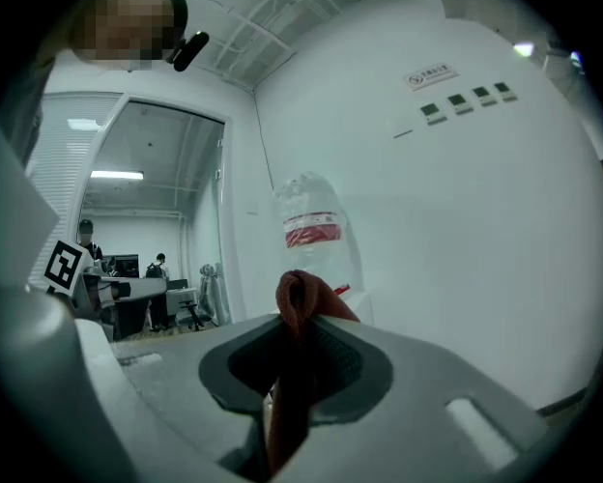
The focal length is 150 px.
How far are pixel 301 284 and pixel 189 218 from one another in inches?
194.21

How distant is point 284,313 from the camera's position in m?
0.09

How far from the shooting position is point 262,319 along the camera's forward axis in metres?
0.09

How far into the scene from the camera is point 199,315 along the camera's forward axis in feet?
5.78

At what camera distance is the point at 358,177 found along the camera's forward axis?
0.56 meters

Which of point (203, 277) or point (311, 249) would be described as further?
point (203, 277)

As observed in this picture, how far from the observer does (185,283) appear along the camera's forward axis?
10.493ft

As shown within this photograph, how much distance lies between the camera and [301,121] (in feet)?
2.49

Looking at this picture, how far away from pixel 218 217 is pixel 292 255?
672 mm

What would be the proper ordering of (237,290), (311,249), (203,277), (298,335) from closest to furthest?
(298,335)
(311,249)
(237,290)
(203,277)

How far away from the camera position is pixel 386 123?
1.488 feet

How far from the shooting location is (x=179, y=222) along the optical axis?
347.1 cm

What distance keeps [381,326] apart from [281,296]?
596mm

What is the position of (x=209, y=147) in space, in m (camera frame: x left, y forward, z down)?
(1.731, 2.161, -1.776)

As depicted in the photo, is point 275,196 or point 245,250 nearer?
point 275,196

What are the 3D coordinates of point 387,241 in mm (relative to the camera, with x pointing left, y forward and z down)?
(-318, 491, 2)

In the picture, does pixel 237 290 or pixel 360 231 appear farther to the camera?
pixel 237 290

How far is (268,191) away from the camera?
964mm

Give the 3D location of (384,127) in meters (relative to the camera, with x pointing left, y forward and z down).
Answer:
(-0.345, 0.463, -0.469)

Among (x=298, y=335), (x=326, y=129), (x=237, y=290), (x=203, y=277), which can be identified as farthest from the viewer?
(x=203, y=277)

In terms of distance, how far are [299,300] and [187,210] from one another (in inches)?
191.76

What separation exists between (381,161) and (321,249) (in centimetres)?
42.9

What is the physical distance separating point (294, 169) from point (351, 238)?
52.4cm
